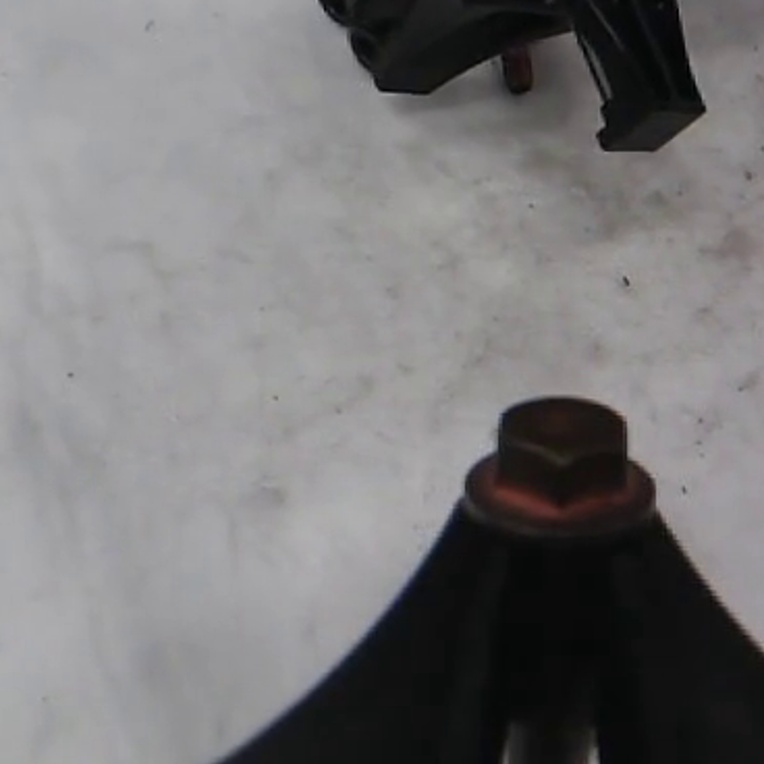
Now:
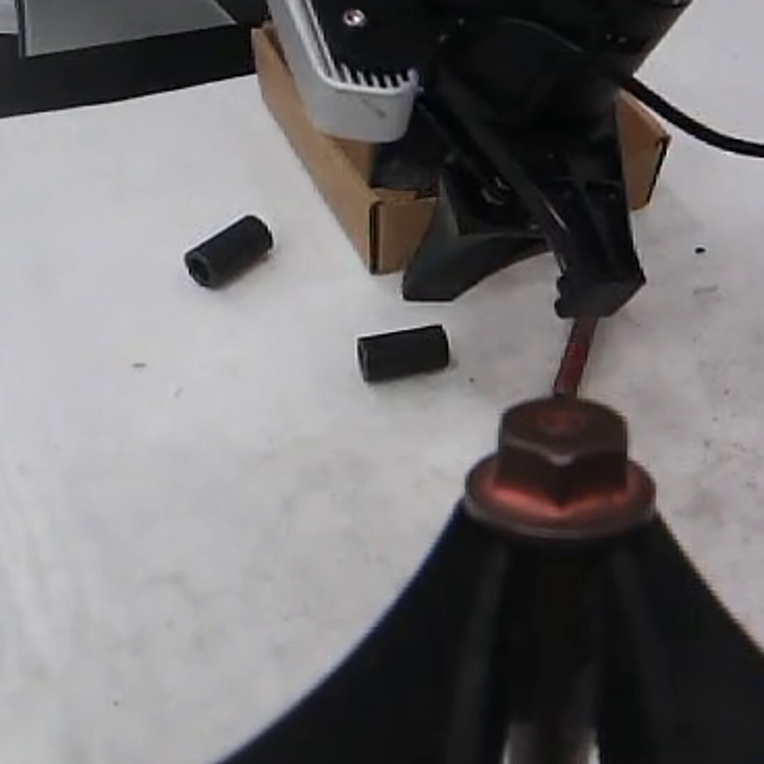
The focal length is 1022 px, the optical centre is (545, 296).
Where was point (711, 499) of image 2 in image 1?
[742, 240]
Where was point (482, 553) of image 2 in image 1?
on the gripper
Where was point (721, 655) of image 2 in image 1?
on the gripper
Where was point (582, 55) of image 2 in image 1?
out of view
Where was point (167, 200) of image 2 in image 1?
out of view
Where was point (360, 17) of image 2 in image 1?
out of view
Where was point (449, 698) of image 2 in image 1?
on the gripper
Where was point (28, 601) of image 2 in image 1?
out of view
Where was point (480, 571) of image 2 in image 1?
on the gripper
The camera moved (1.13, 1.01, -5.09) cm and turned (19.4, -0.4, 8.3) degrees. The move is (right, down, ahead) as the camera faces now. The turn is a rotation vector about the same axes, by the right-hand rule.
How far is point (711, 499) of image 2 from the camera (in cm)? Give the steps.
Match in image 1: (742, 240)
Lens distortion: small
Without the rotation = (742, 240) rotated by (-19.4, 0.4, -8.3) degrees = (772, 563)
Shift in y = 563 - 499 = 64 px
Pixels from centre = 563 - 296 = 267 px
Depth = (focal length · move down - pixels from centre · move ahead) / shift = (1022 · 1.01 - 267 · (-5.09)) / 64 = (1032.22 - (-1359.03)) / 64 = 2391.25 / 64 = 37.4 cm
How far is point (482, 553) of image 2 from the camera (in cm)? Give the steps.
Match in image 1: it moves with the camera, so can't triangulate
Depth by eye ≈ 9.9 cm
